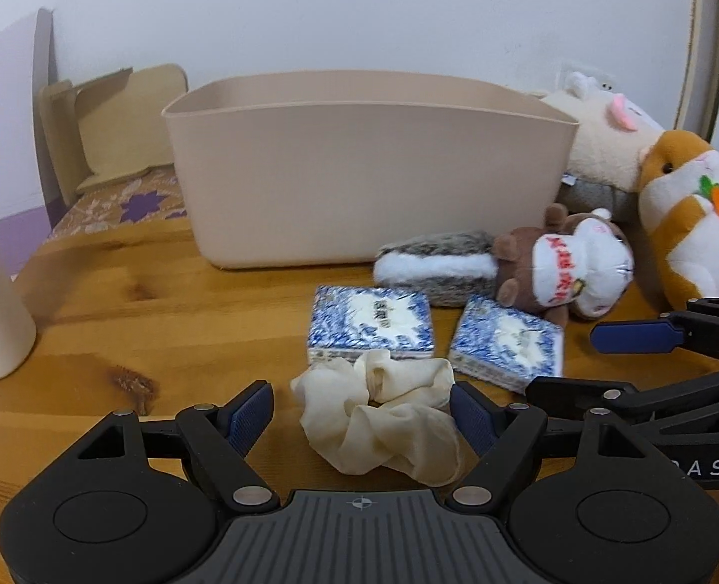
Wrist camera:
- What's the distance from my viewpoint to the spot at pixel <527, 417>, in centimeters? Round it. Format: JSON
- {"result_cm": 9}
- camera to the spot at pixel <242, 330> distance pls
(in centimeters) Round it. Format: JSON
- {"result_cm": 22}
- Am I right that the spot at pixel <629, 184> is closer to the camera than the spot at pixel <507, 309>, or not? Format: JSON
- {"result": false}
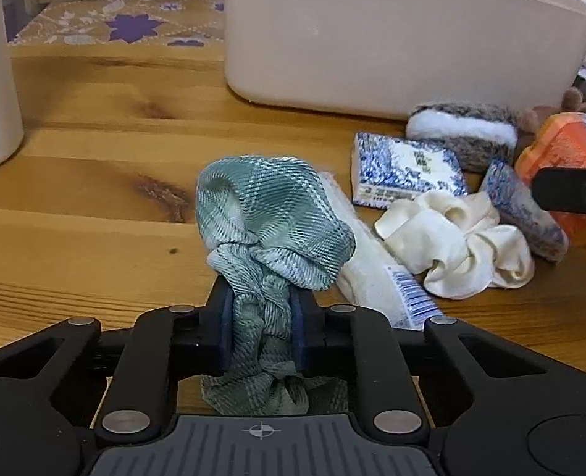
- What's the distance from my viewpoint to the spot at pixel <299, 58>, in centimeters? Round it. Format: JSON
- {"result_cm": 28}
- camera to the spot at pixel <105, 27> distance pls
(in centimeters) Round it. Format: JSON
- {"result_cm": 40}
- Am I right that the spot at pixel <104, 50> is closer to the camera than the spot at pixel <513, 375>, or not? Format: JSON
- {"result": false}
